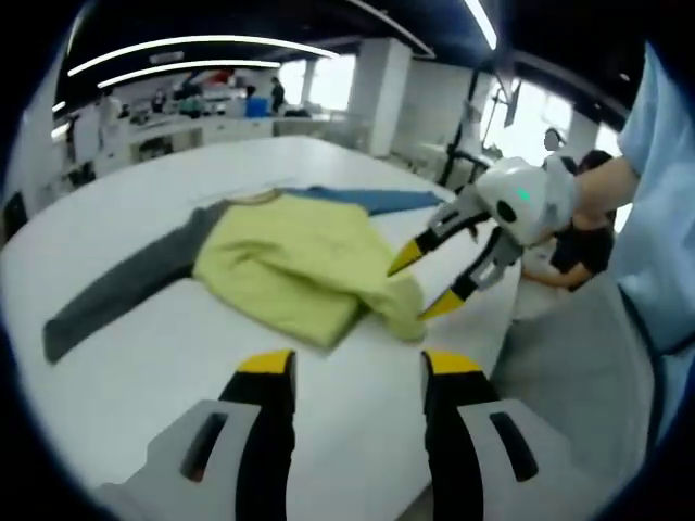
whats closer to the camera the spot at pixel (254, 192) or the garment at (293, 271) the garment at (293, 271)
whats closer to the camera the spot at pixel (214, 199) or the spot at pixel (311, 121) the spot at pixel (214, 199)
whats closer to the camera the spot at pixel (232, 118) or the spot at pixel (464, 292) the spot at pixel (464, 292)
